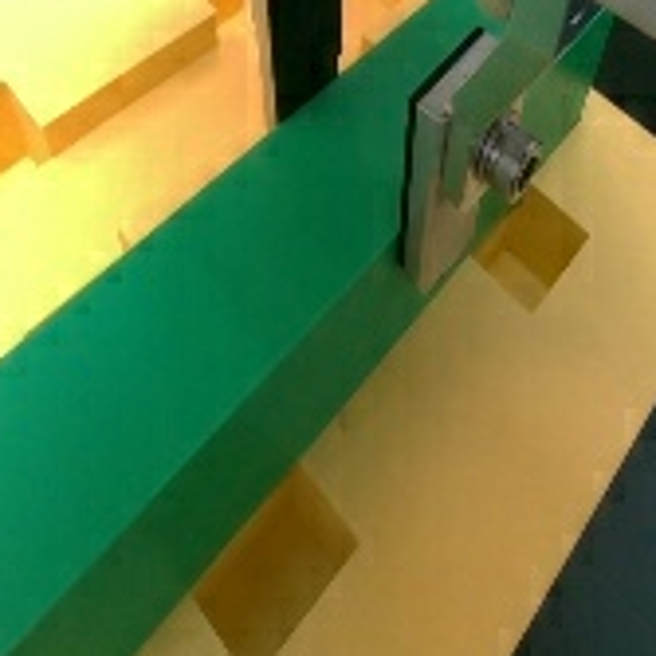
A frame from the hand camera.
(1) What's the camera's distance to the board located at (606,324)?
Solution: 170 millimetres
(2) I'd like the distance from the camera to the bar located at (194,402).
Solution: 109 millimetres
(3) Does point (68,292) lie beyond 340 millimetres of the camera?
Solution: No
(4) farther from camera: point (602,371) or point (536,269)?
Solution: Point (536,269)
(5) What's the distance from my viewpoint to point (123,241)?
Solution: 173 millimetres
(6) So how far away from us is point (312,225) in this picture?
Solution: 129 millimetres
